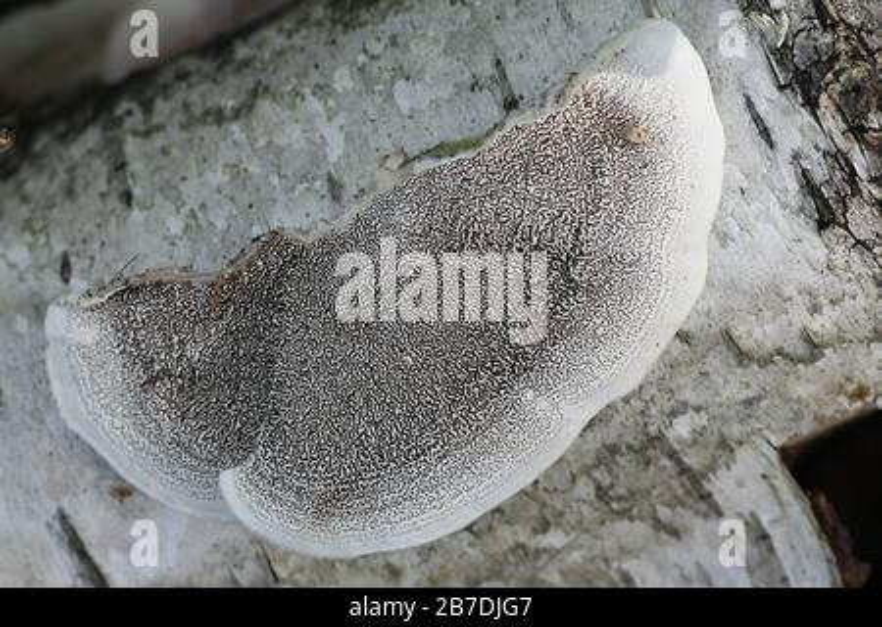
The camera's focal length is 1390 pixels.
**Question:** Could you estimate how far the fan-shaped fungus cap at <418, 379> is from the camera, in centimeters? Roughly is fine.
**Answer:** 16

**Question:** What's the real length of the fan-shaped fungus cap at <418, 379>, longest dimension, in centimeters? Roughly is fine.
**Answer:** 8

